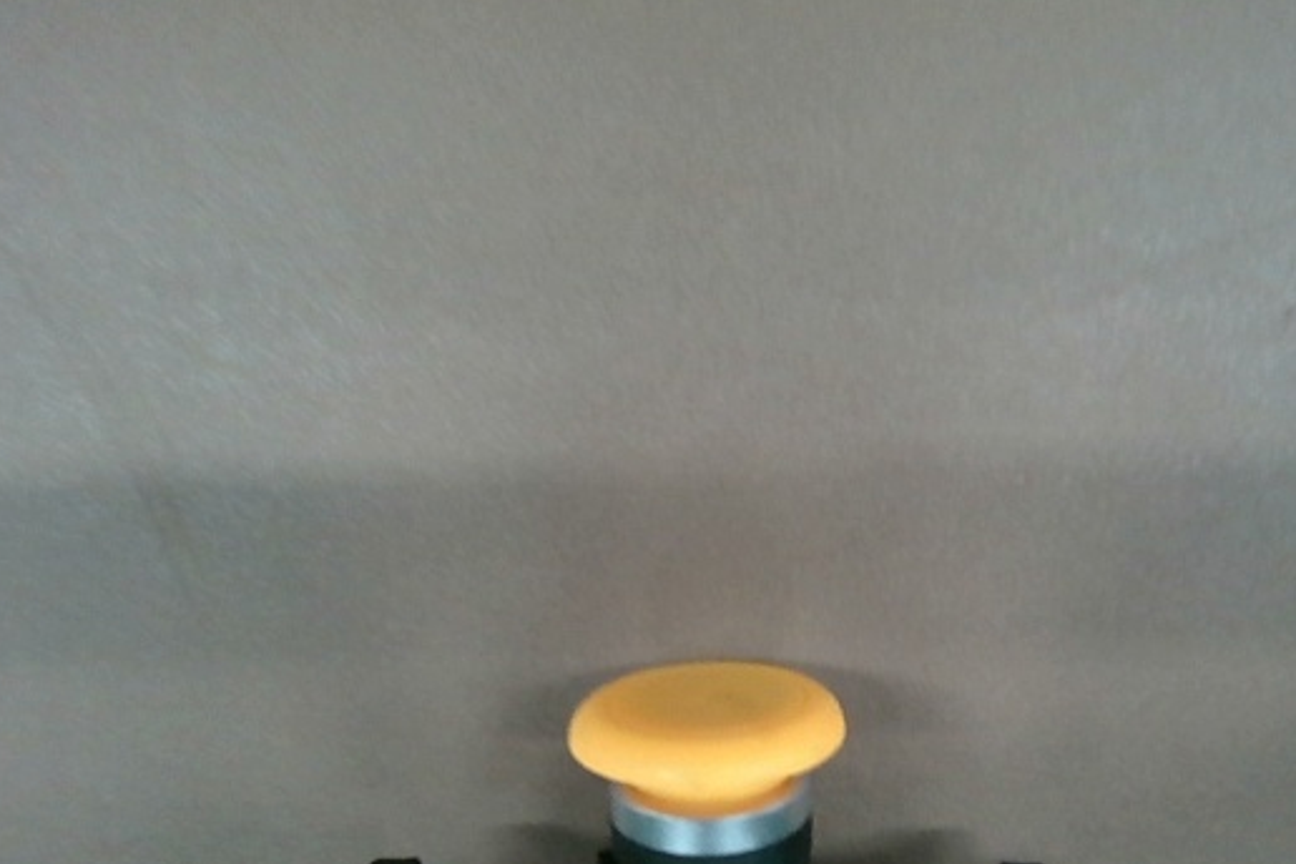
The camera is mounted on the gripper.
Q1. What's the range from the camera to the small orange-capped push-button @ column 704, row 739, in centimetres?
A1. 12.8

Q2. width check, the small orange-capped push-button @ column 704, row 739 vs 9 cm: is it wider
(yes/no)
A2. No

